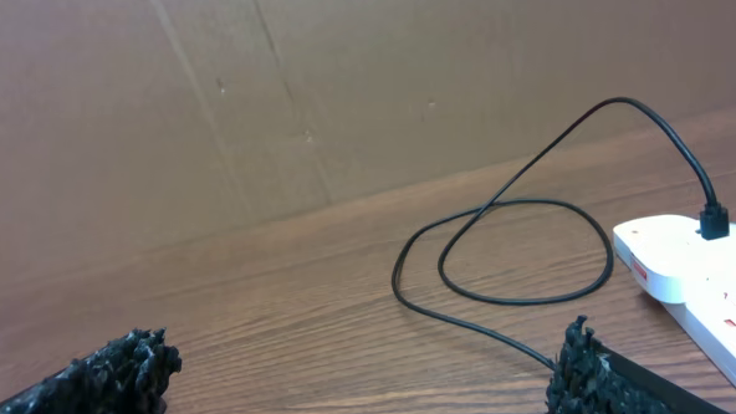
In this photo, of the point at x=18, y=366 and the point at x=536, y=310, the one closer to the camera is the point at x=536, y=310.
The point at x=67, y=3 is at a depth of 56.8 cm.
The point at x=644, y=352 lies at a distance from the point at x=633, y=312 of about 3.8 cm.
In the real scene, the point at x=536, y=310 and the point at x=18, y=366 are separated by 63.2 cm, point to point.
The estimated depth of the point at x=226, y=323 from the camera is 45.8 cm.
